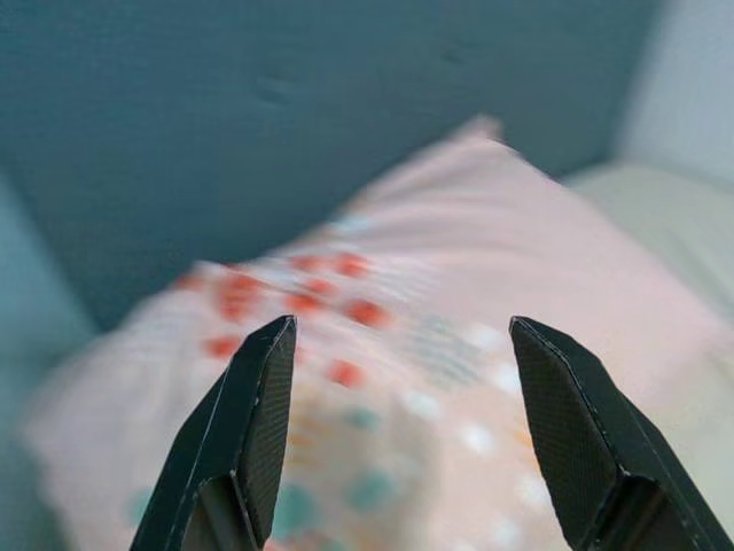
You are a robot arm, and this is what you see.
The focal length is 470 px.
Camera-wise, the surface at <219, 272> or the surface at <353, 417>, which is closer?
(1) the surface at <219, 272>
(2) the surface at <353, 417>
2

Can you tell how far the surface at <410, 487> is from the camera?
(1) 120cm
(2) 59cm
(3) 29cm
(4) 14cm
3

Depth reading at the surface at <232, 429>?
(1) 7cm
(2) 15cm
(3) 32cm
1

